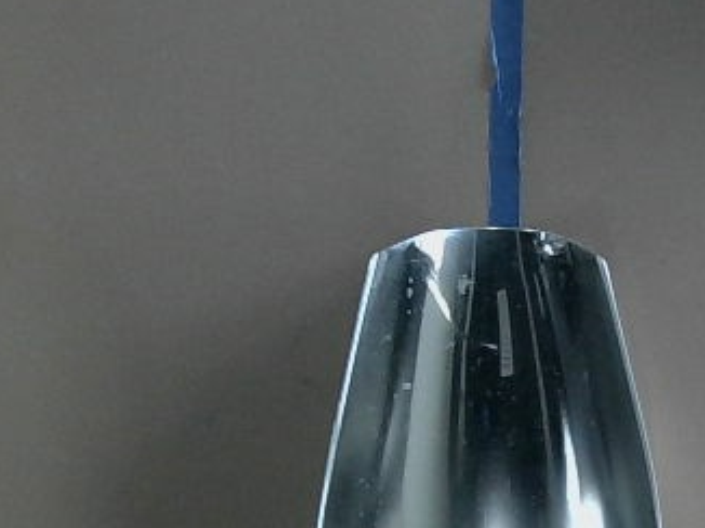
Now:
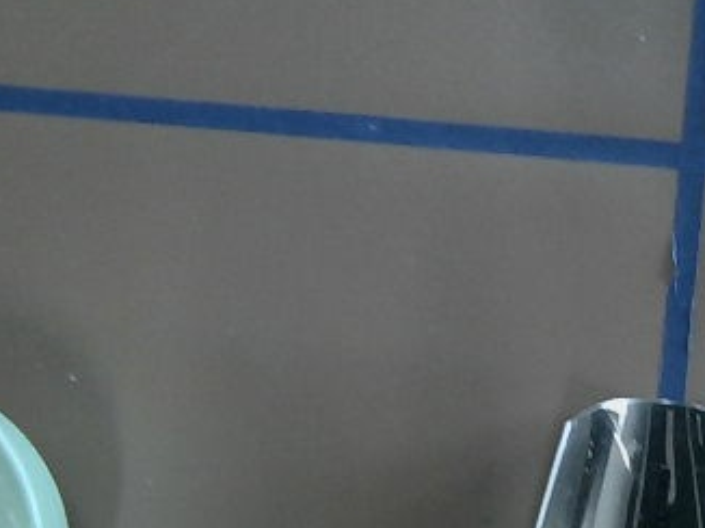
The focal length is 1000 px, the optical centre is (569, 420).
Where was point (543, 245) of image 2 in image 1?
[342, 57]
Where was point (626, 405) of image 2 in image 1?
[445, 236]
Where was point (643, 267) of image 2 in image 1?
[459, 74]
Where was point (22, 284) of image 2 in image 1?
out of view
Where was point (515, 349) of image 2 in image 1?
[321, 182]
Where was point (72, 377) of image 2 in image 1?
out of view
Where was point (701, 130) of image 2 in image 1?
out of view
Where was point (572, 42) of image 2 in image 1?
out of view
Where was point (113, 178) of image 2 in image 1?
out of view
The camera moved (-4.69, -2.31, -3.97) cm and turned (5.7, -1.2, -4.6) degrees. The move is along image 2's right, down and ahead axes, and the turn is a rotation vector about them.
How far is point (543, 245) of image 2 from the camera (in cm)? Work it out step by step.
Match in image 1: (342, 57)
Lens distortion: small
With the camera's turn undone = (342, 57) rotated by (-5.7, 1.2, 4.6) degrees = (395, 152)
Parallax in x = 395 − 543 = -148 px
Pixels from centre = 395 − 569 = -174 px
Depth = (focal length × move right − pixels from centre × move ahead) ÷ parallax = (1000 × (-4.69) − (-174) × (-3.97)) ÷ (-148) = (-4690 − 690.78) ÷ (-148) = -5380.78 ÷ (-148) = 36.4 cm
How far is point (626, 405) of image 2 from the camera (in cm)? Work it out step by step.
Match in image 1: (445, 236)
Lens distortion: small
With the camera's turn undone = (445, 236) rotated by (-5.7, 1.2, 4.6) degrees = (479, 329)
Parallax in x = 479 − 626 = -147 px
Pixels from centre = 479 − 569 = -90 px
Depth = (focal length × move right − pixels from centre × move ahead) ÷ parallax = (1000 × (-4.69) − (-90) × (-3.97)) ÷ (-147) = (-4690 − 357.3) ÷ (-147) = -5047.3 ÷ (-147) = 34.3 cm
